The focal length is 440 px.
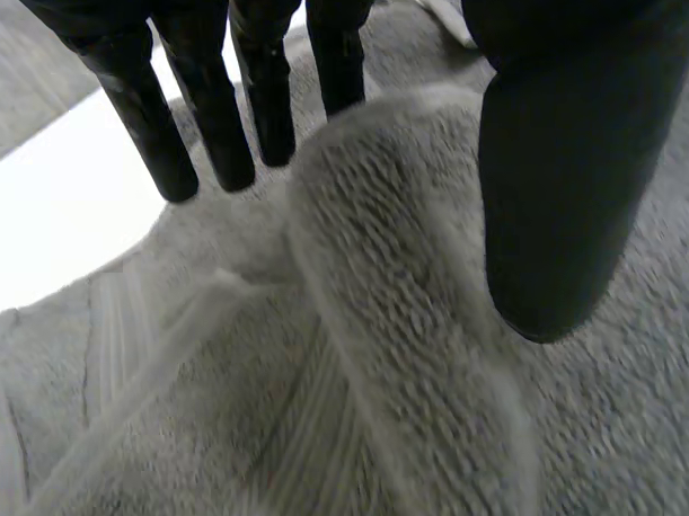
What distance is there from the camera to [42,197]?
42.3 cm

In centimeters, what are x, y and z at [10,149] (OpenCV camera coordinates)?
(-41.3, -13.5, 53.9)

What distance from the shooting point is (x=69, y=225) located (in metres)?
0.369

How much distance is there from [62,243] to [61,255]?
0.015 metres

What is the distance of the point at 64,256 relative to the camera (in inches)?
13.39

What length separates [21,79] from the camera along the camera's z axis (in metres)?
0.531

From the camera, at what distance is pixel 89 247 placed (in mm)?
340

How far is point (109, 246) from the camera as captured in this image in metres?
0.336

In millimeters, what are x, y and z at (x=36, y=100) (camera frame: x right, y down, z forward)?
(-386, -198, 547)

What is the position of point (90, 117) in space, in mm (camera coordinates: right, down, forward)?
(-310, -172, 534)

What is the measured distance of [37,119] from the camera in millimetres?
553

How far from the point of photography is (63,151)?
48.5 cm

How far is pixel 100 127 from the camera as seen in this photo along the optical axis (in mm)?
500
